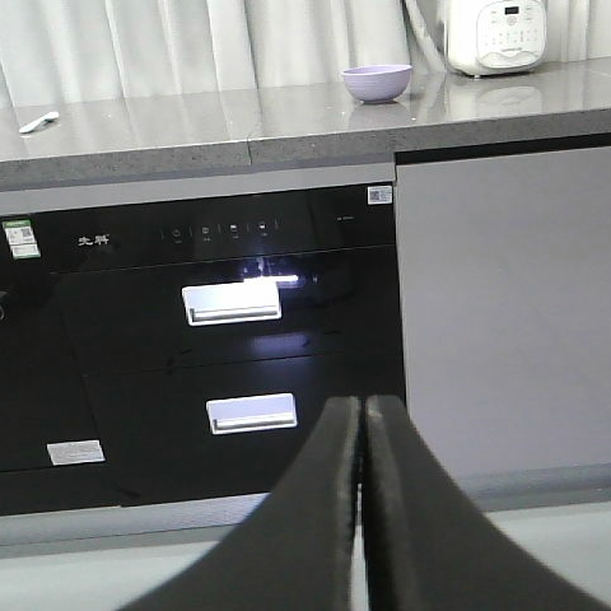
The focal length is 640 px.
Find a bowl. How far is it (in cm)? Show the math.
Pixel: (372, 83)
Endpoints: (345, 84), (407, 84)
Apparent size = 407 - 345 = 62 px
True size ~ 11.6 cm
Distance = focal length * true size / apparent size = 640 * 11.6 / 62 = 119.7 cm
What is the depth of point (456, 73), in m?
1.53
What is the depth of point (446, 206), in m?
1.06
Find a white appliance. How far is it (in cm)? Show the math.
Pixel: (494, 37)
Endpoints: (446, 38), (546, 38)
Apparent size = 546 - 446 = 100 px
True size ~ 23.1 cm
Distance = focal length * true size / apparent size = 640 * 23.1 / 100 = 147.8 cm
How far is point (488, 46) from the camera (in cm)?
135.5
